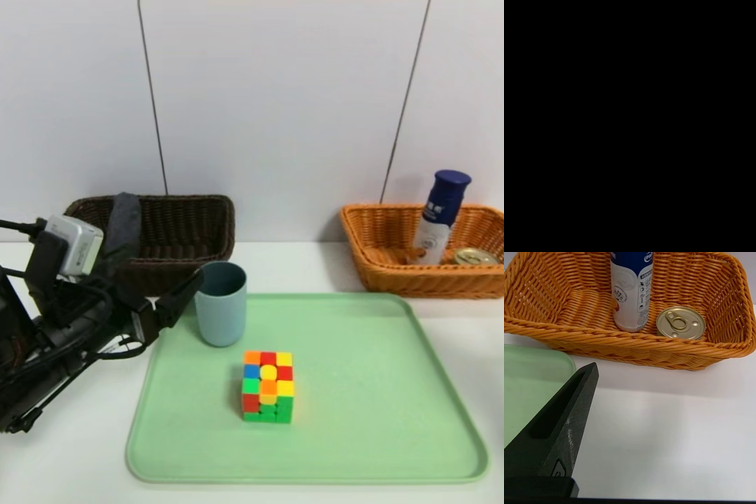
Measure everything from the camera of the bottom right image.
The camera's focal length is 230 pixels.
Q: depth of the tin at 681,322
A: 30.8 centimeters
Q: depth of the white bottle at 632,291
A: 27.6 centimeters
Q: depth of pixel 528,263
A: 30.8 centimeters
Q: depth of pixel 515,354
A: 34.1 centimeters
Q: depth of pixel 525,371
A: 32.6 centimeters
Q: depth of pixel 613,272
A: 26.8 centimeters
